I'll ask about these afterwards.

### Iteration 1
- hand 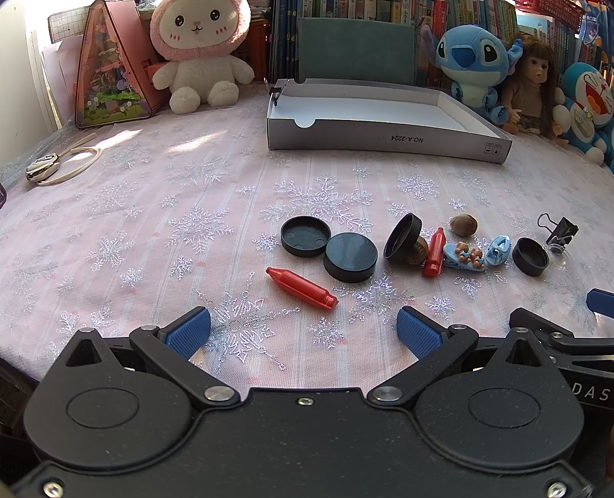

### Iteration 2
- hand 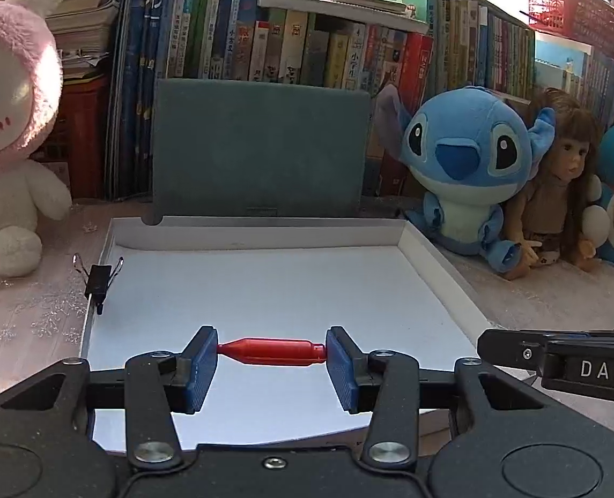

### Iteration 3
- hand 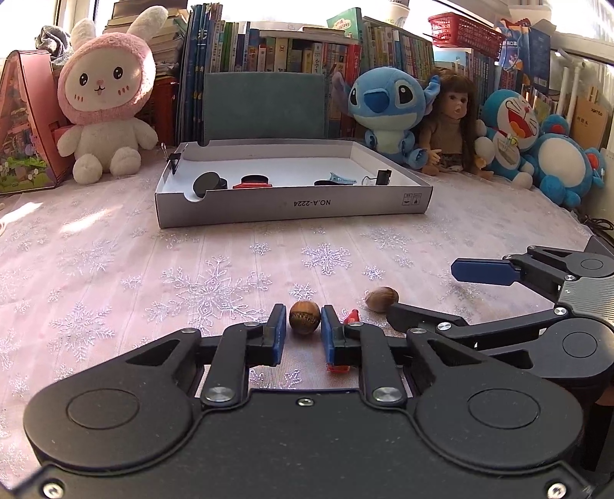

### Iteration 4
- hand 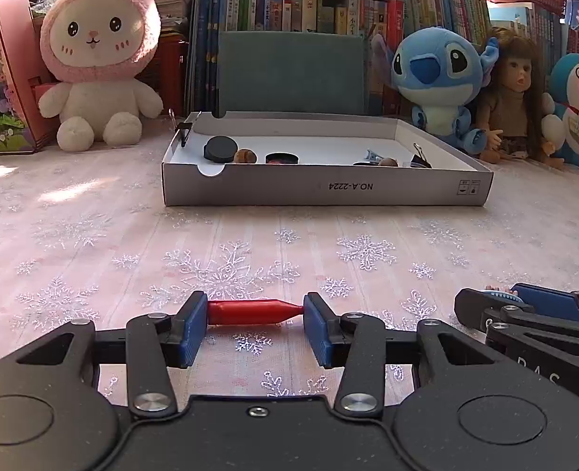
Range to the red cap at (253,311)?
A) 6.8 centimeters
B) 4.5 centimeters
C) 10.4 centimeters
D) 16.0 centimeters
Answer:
D
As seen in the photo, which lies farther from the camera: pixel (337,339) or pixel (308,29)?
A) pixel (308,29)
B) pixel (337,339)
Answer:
A
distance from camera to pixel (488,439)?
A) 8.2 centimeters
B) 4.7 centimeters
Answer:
B
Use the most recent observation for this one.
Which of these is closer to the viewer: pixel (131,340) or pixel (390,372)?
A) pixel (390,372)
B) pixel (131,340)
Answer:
B
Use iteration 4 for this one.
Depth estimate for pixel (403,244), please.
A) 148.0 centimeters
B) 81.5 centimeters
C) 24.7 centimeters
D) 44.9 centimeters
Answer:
C
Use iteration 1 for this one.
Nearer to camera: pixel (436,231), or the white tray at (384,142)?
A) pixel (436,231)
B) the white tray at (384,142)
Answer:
A
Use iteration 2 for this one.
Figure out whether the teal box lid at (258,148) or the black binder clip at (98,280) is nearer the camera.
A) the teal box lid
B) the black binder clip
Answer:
B
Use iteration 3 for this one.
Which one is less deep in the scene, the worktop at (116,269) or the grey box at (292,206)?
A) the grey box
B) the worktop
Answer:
B
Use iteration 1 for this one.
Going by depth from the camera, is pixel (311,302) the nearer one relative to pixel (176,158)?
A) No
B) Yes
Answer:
B
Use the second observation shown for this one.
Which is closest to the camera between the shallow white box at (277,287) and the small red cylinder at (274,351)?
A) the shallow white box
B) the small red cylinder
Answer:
B
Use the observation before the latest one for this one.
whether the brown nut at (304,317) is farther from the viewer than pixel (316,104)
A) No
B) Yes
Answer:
A
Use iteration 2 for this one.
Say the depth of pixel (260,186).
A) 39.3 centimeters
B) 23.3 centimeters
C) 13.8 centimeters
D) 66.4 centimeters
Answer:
A
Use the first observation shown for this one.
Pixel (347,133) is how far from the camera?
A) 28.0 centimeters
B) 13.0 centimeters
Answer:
A
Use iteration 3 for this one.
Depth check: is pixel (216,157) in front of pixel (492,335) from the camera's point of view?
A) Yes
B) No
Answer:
B
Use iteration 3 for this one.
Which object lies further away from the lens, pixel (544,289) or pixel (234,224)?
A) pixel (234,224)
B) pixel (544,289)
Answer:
A
